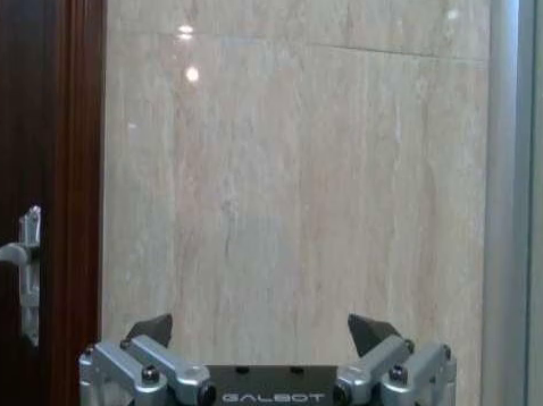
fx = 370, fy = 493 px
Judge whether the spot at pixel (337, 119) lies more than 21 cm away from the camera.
Yes
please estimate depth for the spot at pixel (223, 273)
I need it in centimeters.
Around 46.7 cm
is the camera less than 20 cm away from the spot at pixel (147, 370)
Yes
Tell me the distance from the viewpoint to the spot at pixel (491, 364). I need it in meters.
Around 0.522 m
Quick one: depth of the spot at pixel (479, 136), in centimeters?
Around 53.4 cm
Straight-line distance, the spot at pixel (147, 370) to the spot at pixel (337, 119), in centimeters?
Around 41.0 cm
